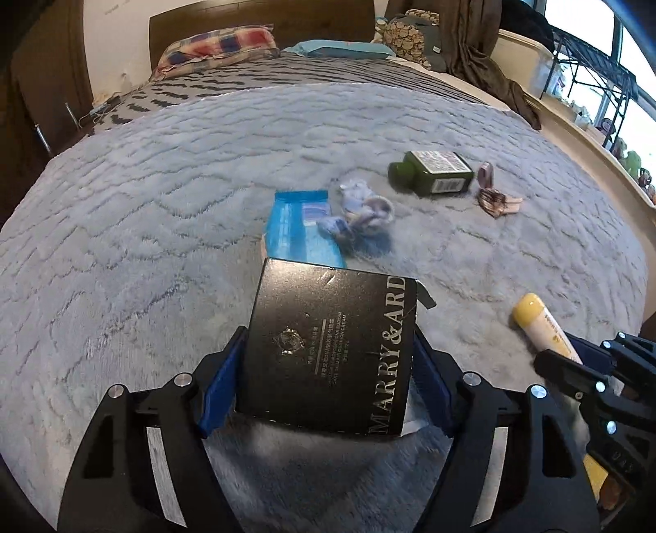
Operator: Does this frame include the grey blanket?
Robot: yes
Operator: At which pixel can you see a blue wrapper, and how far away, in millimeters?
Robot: <301, 228>, 147 millimetres
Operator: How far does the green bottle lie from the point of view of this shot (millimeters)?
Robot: From the look of it, the green bottle is 188 millimetres from the camera.
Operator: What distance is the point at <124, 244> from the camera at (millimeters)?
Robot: The point at <124, 244> appears at a camera distance of 151 millimetres.
